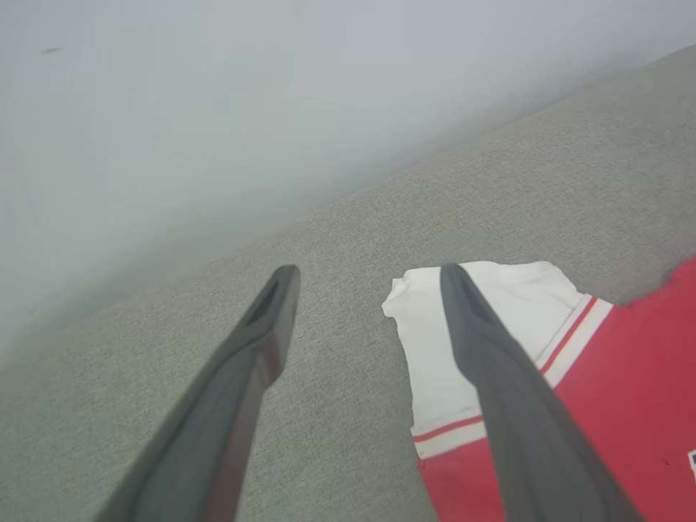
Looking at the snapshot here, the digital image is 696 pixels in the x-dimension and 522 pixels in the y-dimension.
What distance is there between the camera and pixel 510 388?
0.215 feet

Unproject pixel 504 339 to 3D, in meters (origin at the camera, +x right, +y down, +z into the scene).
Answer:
(0.034, 0.017, 0.075)

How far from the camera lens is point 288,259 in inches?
13.21

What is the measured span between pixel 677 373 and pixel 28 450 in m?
0.481

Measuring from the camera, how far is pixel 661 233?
265 mm

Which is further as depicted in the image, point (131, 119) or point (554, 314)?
point (131, 119)

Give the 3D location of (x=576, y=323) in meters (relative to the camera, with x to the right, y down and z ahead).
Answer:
(0.165, 0.046, 0.240)

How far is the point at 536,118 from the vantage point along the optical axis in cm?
38.1

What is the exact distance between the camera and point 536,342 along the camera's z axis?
0.784 ft

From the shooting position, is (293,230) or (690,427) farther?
(293,230)

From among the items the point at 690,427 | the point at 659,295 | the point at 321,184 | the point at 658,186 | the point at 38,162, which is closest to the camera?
the point at 690,427

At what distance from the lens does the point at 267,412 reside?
25.9 cm

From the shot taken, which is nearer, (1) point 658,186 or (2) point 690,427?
(2) point 690,427

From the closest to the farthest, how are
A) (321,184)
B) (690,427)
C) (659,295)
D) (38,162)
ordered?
1. (690,427)
2. (659,295)
3. (38,162)
4. (321,184)

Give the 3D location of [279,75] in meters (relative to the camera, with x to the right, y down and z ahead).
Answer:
(-0.071, -0.193, 0.367)

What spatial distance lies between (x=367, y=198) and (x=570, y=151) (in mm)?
218

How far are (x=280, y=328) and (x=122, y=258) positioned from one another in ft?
1.540

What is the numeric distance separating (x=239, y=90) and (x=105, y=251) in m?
0.263

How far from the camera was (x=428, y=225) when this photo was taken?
32.1 centimetres

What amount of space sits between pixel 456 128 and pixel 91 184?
465 mm

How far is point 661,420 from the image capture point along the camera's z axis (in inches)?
7.93

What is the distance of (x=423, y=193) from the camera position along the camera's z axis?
1.139ft

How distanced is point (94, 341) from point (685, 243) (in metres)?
0.516
